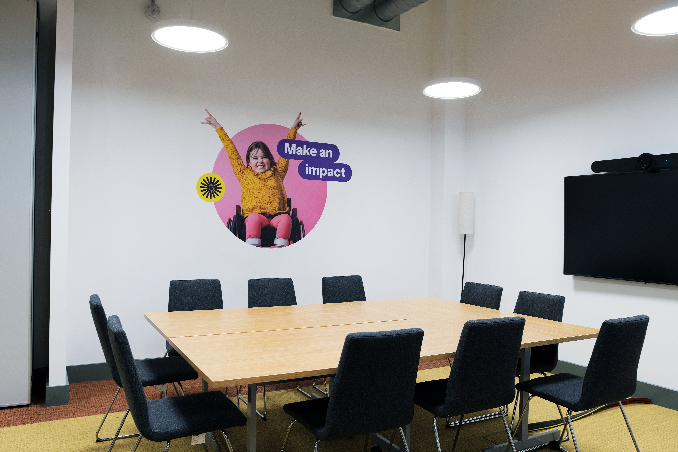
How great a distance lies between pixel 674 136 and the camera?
425 centimetres

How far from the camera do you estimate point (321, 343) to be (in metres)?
2.83

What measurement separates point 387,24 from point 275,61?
66.9 inches

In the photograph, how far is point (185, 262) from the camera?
5.15 metres

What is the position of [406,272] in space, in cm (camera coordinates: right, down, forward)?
(91, 63, 654)

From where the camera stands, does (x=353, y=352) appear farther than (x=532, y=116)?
No

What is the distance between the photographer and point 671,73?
14.1ft

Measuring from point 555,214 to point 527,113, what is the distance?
1271 millimetres

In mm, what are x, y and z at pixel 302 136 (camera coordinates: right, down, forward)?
(-438, -1073, 5793)

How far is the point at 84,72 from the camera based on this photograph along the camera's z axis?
471cm

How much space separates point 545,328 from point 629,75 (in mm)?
2814

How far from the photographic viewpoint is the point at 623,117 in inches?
184

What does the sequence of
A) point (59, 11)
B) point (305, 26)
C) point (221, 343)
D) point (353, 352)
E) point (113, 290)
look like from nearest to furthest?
point (353, 352) → point (221, 343) → point (59, 11) → point (113, 290) → point (305, 26)

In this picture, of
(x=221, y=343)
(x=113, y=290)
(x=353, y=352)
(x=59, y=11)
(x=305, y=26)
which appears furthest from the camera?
(x=305, y=26)

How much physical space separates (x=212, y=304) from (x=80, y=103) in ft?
7.79

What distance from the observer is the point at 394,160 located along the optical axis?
643cm

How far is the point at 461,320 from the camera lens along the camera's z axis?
3.62 metres

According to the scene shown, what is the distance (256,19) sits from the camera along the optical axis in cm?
550

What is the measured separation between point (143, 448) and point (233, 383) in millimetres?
1675

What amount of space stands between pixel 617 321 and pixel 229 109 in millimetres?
4258

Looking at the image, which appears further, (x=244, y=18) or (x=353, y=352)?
(x=244, y=18)

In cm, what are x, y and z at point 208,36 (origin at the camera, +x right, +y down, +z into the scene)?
(-93, -135, 346)

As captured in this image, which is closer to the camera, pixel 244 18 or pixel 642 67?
pixel 642 67
